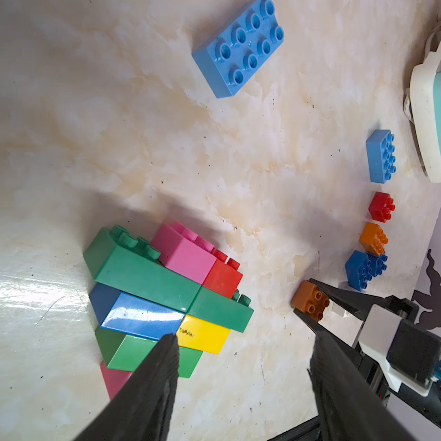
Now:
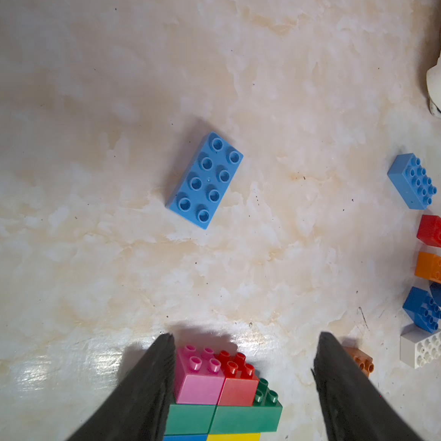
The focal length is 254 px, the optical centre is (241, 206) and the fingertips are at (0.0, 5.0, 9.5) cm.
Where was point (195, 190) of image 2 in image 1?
[237, 44]
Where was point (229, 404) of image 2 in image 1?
[212, 289]
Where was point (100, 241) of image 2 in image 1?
[111, 49]
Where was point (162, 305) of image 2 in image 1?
[160, 166]
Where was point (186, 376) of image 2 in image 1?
[183, 241]
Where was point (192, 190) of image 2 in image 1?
[234, 42]
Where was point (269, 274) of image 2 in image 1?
[263, 185]
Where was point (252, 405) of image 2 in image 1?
[231, 298]
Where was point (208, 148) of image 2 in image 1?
[258, 8]
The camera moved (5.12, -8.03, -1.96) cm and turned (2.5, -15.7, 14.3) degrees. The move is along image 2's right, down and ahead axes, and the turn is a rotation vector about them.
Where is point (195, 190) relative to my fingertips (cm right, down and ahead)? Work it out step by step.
Match in image 1: (237, 44)
Lens distortion: small
Without the rotation = (237, 44) rotated by (-2.5, 15.7, -14.3) degrees = (268, 55)
Shift in y = 55 − 190 = -135 px
Pixels from centre = 55 − 206 = -151 px
Depth = (focal length × move down − pixels from centre × move ahead) / shift = (254 × (-8.03) − (-151) × (-1.96)) / (-135) = (-2039.62 − 295.96) / (-135) = -2335.58 / (-135) = 17.3 cm
Right of the camera = (x − centre x) × depth / focal length = (195 − 241) × 17.3 / 254 = -3.1 cm
Down from the camera = (y − centre y) × depth / focal length = (190 − 206) × 17.3 / 254 = -1.1 cm
Offset = (right, down, depth) − fingertips = (-3.1, -1.1, 17.3) − (0.0, 5.0, 9.5) = (-3.1, -6.1, 7.8) cm
If I closed now, would that point be between the fingertips? no
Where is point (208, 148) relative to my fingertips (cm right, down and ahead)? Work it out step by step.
Match in image 1: (258, 8)
Lens distortion: small
Without the rotation = (258, 8) rotated by (-2.5, 15.7, -14.3) degrees = (279, 13)
Shift in y = 13 − 148 = -135 px
Pixels from centre = 13 − 206 = -193 px
Depth = (focal length × move down − pixels from centre × move ahead) / shift = (254 × (-8.03) − (-193) × (-1.96)) / (-135) = (-2039.62 − 378.28) / (-135) = -2417.9 / (-135) = 17.9 cm
Right of the camera ≈ -2.3 cm
Down from the camera ≈ -3.8 cm
Offset = (right, down, depth) − fingertips = (-2.3, -3.8, 17.9) − (0.0, 5.0, 9.5) = (-2.3, -8.8, 8.4) cm
If I closed now, would that point be between the fingertips? no
